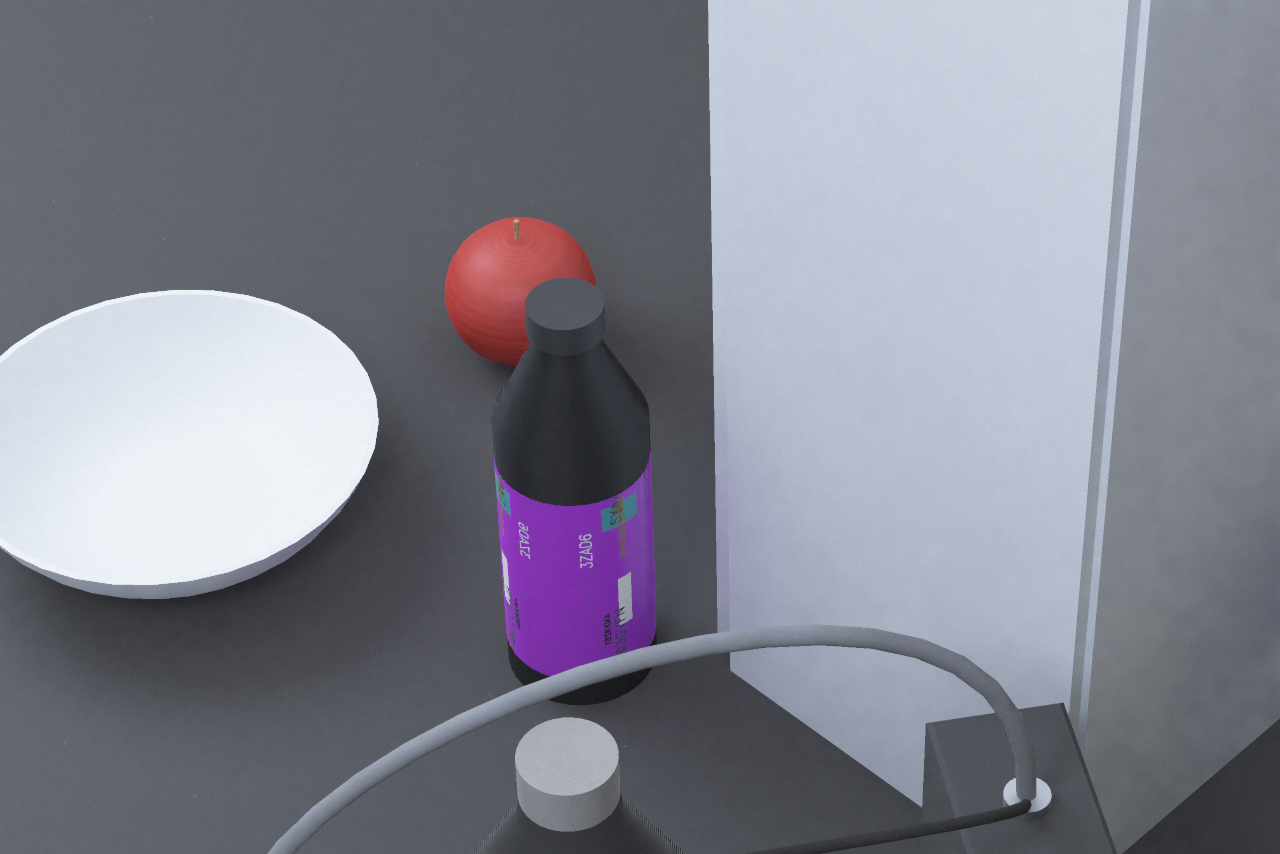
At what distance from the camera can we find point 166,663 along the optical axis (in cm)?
150.7

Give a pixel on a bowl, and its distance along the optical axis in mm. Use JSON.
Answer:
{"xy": [177, 441], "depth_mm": 1598}

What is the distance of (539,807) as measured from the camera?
104.8 cm

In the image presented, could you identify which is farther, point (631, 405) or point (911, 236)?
point (631, 405)

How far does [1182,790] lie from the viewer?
4.704ft

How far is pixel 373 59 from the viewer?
1.80 m

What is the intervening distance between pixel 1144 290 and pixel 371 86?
2.184 ft

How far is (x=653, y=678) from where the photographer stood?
1.49 metres

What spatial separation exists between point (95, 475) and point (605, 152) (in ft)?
1.02

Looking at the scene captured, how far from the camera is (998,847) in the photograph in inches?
49.39

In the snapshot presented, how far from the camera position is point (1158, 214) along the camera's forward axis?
1.18m

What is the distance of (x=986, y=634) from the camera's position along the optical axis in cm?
134.4

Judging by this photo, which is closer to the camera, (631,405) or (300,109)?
(631,405)

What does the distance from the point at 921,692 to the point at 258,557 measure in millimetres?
282

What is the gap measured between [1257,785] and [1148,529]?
0.20m

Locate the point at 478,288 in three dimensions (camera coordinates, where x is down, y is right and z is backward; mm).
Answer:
(-61, -71, -1595)

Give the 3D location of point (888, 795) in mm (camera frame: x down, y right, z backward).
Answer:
(146, 99, -1446)

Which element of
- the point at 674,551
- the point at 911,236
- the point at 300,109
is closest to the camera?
the point at 911,236
